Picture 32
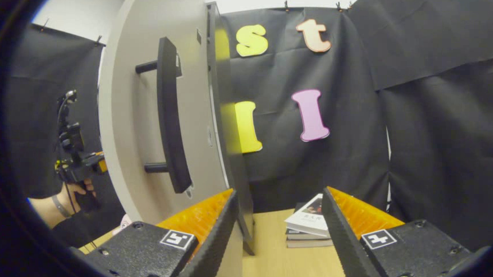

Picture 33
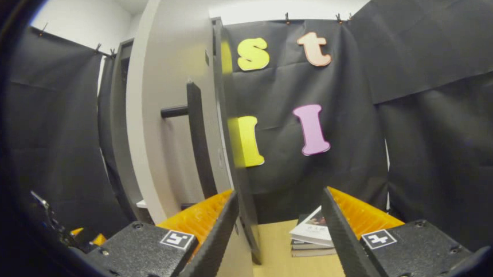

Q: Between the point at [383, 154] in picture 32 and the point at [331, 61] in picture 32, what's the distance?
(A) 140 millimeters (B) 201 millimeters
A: B
